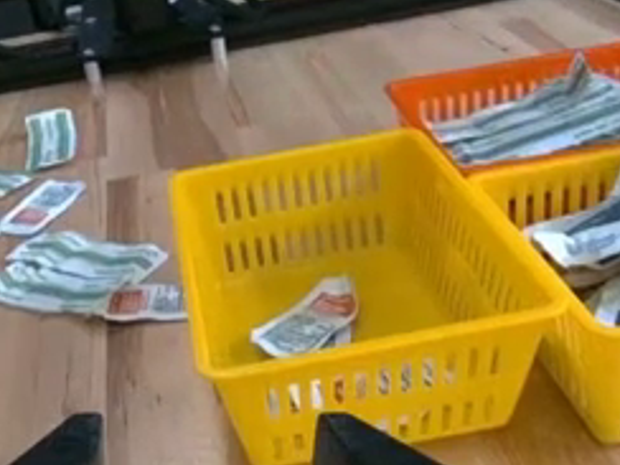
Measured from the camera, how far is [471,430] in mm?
291

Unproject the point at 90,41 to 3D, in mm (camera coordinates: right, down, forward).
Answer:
(-187, -161, 695)

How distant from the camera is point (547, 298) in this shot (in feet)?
0.89

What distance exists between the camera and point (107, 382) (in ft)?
1.10

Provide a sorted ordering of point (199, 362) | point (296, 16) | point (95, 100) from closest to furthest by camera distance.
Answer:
point (199, 362)
point (95, 100)
point (296, 16)

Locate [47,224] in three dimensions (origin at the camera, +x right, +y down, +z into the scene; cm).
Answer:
(-15.3, -0.5, 46.6)

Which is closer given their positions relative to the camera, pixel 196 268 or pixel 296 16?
pixel 196 268

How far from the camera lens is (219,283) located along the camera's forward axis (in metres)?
0.39

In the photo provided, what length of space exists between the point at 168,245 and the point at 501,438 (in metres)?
0.20

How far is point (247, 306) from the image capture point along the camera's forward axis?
0.38 m

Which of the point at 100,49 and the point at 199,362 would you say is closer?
the point at 199,362

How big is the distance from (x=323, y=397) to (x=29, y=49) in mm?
559

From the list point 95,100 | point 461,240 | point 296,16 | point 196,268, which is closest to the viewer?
point 196,268

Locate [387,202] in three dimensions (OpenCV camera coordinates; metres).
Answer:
(0.032, -0.013, 0.396)

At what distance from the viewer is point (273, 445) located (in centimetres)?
27.6

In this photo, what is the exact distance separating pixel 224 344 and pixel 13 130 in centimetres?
34.7

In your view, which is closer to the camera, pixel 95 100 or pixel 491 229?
pixel 491 229

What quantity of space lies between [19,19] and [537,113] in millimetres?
767

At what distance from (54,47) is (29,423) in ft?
1.59

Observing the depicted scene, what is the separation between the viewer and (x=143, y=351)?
1.160 feet

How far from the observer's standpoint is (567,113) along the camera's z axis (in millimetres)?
403

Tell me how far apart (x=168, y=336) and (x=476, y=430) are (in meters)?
0.14

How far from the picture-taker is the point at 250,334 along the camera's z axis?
0.36 metres
